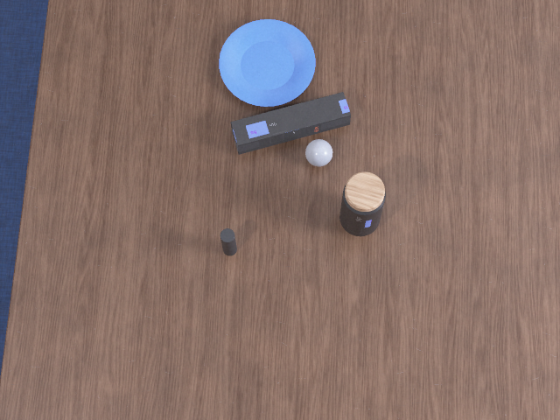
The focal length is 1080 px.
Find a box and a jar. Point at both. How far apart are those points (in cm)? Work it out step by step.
Box: at (290, 122), depth ≈ 169.5 cm
Jar: at (362, 204), depth ≈ 155.5 cm
Offset across the image ≈ 16.3 cm
Depth offset = 169.5 - 155.5 = 14.0 cm
Straight-line distance = sqrt(offset across the image^2 + depth offset^2) = sqrt(16.3^2 + 14.0^2) = 21.5 cm
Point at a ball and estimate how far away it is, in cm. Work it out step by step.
Pixel: (318, 152)
Opposite edges: (305, 152), (332, 152)
Apparent span = 332 - 305 = 27 px
Real span ≈ 4.1 cm
Distance from the camera = focal length * real span / apparent span = 1080 * 4.1 / 27 = 164.0 cm
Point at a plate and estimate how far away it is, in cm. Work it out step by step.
Pixel: (267, 62)
Opposite edges: (219, 63), (315, 63)
Apparent span = 315 - 219 = 96 px
Real span ≈ 15.6 cm
Distance from the camera = focal length * real span / apparent span = 1080 * 15.6 / 96 = 175.5 cm
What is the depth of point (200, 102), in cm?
175.1
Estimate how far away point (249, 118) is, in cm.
169.8
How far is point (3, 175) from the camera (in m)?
2.411
